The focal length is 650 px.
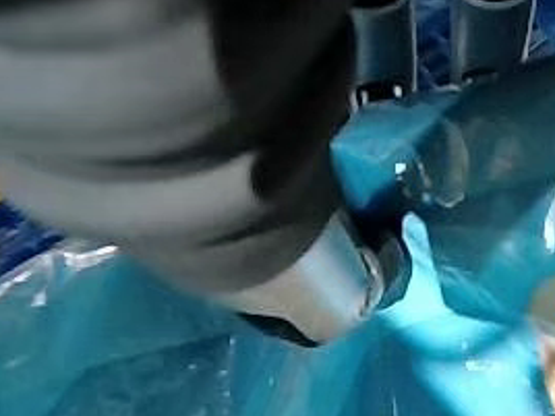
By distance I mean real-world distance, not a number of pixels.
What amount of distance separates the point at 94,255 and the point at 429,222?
7.1 centimetres

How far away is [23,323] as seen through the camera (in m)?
0.135

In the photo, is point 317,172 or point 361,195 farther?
point 361,195

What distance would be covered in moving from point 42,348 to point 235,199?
84mm

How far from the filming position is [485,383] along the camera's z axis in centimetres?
12.6

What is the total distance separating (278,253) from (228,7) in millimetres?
32

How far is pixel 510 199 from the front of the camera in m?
0.097

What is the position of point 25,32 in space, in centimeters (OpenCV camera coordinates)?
(-1.8, -1.2, 5.3)

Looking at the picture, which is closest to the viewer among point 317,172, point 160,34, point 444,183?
point 160,34

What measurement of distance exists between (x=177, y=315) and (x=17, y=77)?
8.9cm

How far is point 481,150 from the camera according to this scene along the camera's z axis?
0.334ft

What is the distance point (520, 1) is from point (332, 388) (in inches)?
3.42

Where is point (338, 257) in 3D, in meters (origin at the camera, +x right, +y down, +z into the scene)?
(0.008, 0.007, 0.090)

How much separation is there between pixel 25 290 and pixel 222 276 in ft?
0.236

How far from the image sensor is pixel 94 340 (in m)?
0.136

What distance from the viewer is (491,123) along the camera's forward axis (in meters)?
0.101

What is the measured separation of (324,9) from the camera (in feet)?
0.207

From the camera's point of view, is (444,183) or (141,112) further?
(444,183)

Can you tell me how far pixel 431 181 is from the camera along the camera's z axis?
0.351 ft

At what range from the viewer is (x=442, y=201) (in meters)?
0.105

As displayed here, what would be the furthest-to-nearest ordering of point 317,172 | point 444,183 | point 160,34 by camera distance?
point 444,183
point 317,172
point 160,34

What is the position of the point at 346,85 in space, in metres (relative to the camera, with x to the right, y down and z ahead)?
(0.008, -0.013, 0.072)
